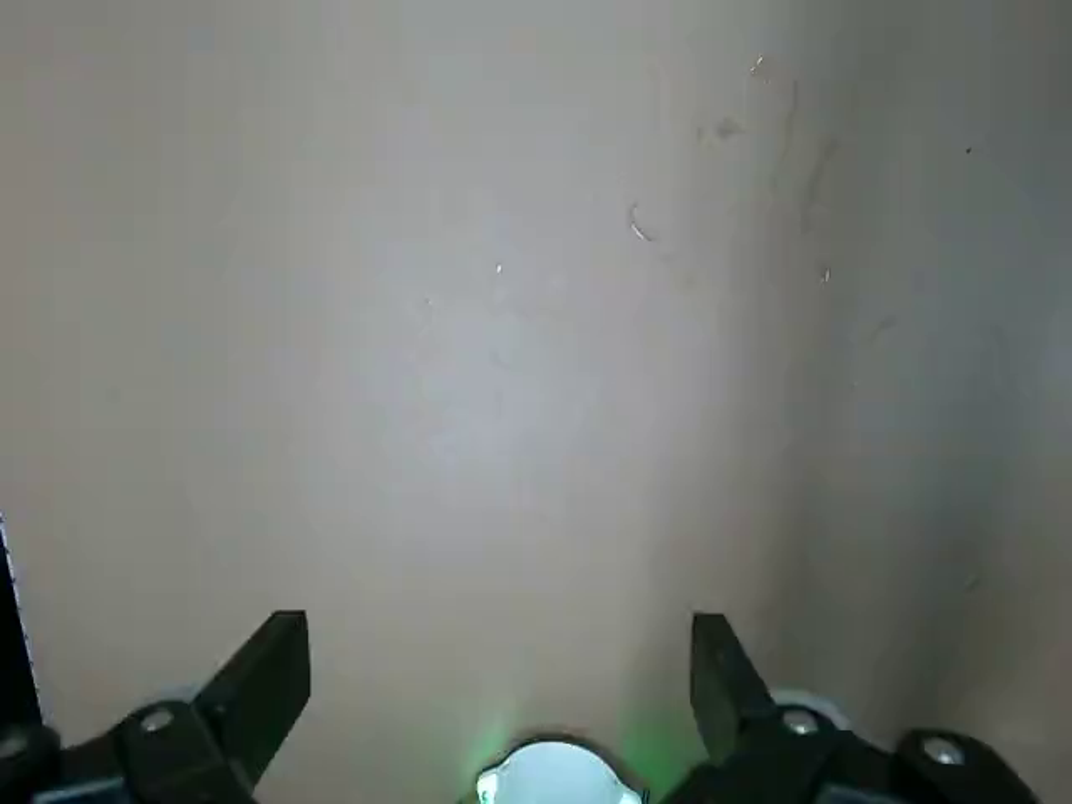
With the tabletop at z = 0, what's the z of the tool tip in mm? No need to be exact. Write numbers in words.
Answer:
Four hundred sixty-one millimetres.
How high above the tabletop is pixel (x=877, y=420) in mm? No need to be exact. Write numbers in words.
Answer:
Zero millimetres.
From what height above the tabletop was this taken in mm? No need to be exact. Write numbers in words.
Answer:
Five hundred ninety-four millimetres.
